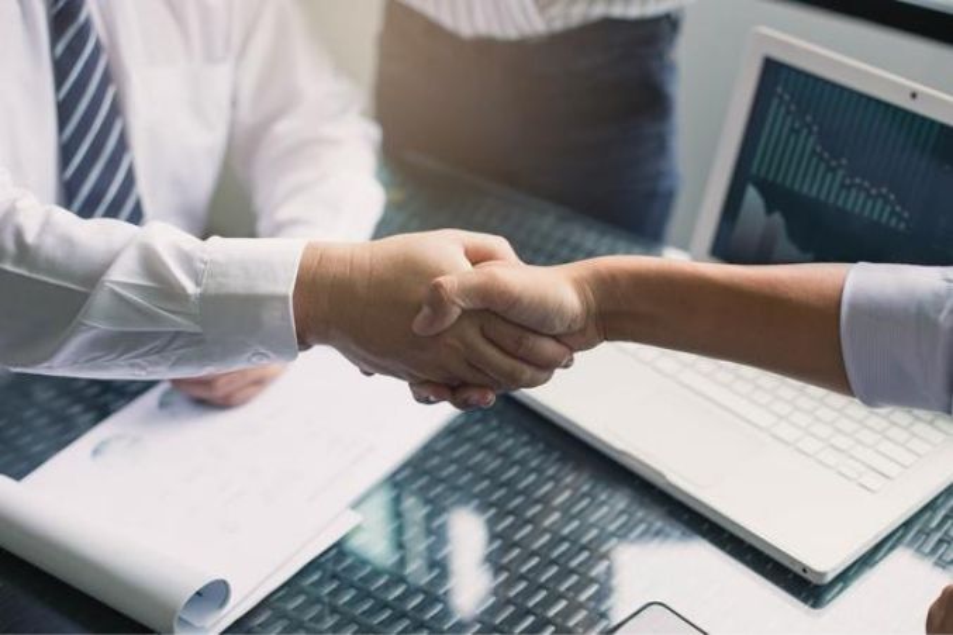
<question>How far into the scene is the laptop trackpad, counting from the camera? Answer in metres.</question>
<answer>Around 1.3 metres.</answer>
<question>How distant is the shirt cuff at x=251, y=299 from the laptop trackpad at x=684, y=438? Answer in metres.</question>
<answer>Around 0.3 metres.</answer>
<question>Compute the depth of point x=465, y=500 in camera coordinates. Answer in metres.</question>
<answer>Around 1.3 metres.</answer>
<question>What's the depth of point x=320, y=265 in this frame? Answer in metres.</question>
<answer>Around 1.2 metres.</answer>
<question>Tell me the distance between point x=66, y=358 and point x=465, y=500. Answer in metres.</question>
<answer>Around 0.3 metres.</answer>
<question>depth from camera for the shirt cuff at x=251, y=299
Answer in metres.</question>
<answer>Around 1.2 metres.</answer>
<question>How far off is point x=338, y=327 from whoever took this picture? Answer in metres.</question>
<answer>Around 1.2 metres.</answer>
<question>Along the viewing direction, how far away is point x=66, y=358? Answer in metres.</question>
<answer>Around 1.2 metres.</answer>
